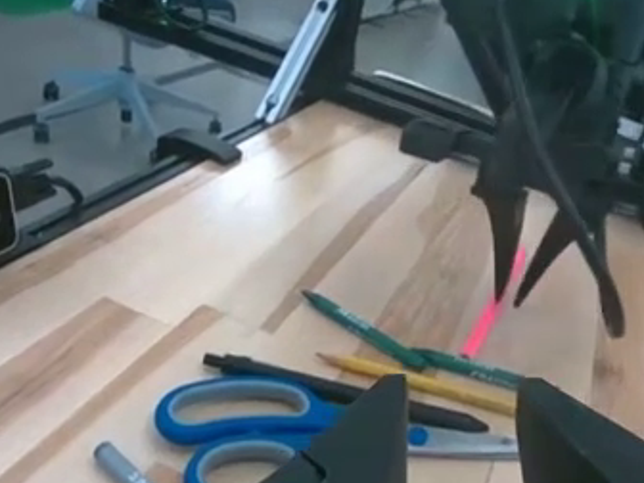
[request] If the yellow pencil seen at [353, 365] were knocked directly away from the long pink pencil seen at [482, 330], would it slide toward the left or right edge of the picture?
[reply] left
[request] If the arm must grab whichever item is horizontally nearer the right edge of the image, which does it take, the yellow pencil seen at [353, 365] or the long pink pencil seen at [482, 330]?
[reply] the long pink pencil
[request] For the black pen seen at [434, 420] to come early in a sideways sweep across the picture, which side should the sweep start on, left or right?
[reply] right
